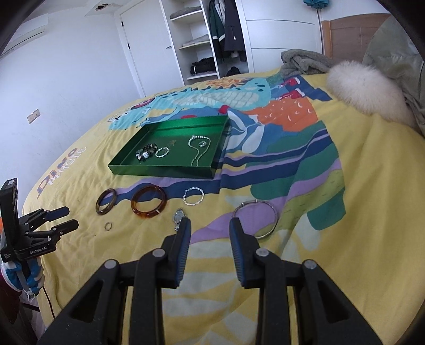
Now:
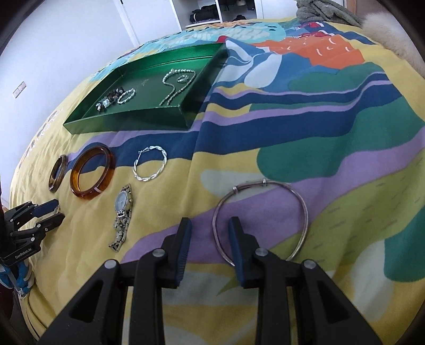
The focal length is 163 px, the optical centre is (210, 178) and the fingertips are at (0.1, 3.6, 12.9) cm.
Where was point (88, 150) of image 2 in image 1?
[143, 187]
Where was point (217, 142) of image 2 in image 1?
[231, 183]
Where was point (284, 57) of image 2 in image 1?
[265, 127]
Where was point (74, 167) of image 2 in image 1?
[133, 198]
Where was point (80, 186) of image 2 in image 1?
[139, 209]
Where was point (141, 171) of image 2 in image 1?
[188, 200]
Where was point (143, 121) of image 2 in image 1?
[181, 172]
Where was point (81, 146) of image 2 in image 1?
[132, 184]
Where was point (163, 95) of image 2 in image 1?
[192, 156]
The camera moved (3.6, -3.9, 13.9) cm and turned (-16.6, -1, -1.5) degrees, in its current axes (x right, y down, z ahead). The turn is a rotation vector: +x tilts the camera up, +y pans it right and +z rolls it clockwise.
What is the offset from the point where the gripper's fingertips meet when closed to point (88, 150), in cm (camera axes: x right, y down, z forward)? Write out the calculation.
Same point in image 1: (143, 187)
Lens distortion: too large to triangulate
Estimated depth ≈ 18.0 cm
Right of the camera ≈ -17.3 cm
Down from the camera ≈ -4.0 cm
Offset = (right, down, depth) − fingertips = (-17.3, -4.0, 18.0) − (0.1, 3.6, 12.9) = (-17.4, -7.6, 5.1) cm
Would the fingertips close on that exact spot? no
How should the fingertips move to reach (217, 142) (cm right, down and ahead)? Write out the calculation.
Same point in image 1: (231, 183)
Lens distortion: too large to triangulate
Estimated depth ≈ 13.7 cm
Right of the camera = (x − centre x) × depth / focal length = (217 − 210) × 13.7 / 163 = 0.6 cm
Down from the camera = (y − centre y) × depth / focal length = (142 − 178) × 13.7 / 163 = -3.0 cm
Offset = (right, down, depth) − fingertips = (0.6, -3.0, 13.7) − (0.1, 3.6, 12.9) = (0.5, -6.6, 0.8) cm
Would the fingertips close on that exact spot? no
